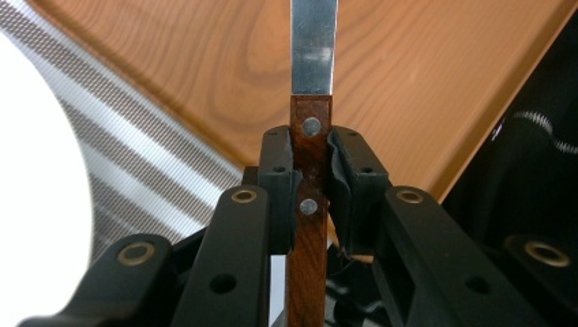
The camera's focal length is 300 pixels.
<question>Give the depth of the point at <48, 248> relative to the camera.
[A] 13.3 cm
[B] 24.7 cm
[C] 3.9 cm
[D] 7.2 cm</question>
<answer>A</answer>
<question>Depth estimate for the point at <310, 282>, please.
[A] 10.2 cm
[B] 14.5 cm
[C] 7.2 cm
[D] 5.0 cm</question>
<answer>A</answer>
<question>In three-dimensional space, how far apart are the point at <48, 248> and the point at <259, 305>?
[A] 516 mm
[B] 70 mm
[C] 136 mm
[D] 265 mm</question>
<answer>C</answer>
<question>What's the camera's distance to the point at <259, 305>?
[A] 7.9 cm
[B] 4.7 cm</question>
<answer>B</answer>
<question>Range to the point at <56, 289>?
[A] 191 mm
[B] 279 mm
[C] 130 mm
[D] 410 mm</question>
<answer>C</answer>
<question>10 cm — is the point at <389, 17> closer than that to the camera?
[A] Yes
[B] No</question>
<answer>B</answer>
